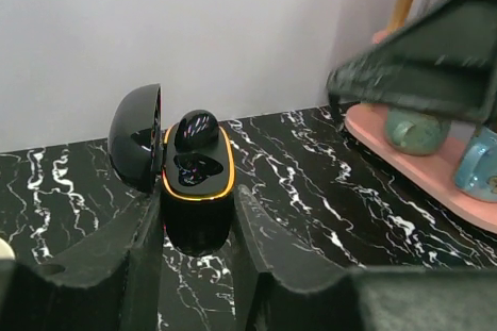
### Tell me how wide the small glossy black earbud at column 198, row 127 is. (Unit: mm)
15

### i need the depth for the small glossy black earbud at column 198, row 127
(Unit: mm)
148

